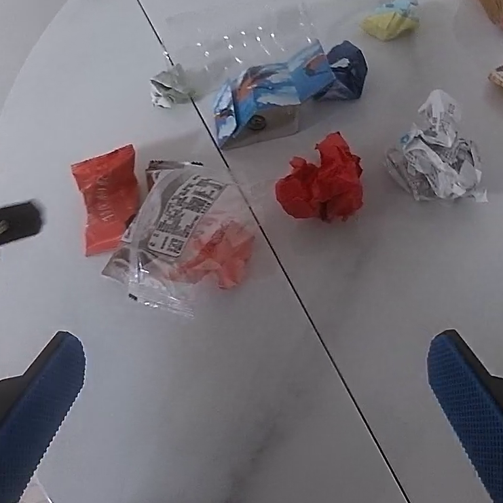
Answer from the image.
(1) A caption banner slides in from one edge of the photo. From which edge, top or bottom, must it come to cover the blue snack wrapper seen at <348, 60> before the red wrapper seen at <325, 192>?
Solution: top
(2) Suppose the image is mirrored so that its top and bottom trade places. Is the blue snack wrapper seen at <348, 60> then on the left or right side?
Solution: right
